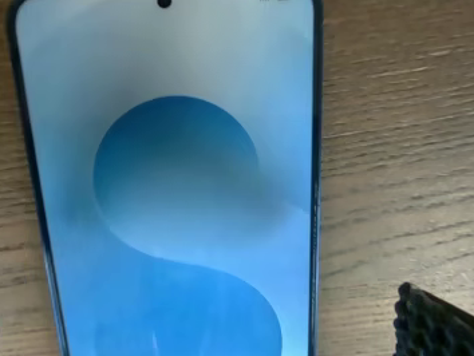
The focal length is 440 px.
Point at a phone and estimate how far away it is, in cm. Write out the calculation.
Position in the image: (166, 66)
Edge pixels: (34, 186), (318, 186)
Size in the image = 318 − 34 = 284 px
Actual size ≈ 7.6 cm
Distance = focal length × actual size ÷ size in the image = 440 × 7.6 ÷ 284 = 11.8 cm
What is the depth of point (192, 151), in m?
0.11
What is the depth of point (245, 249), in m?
0.12
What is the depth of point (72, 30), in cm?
10.4
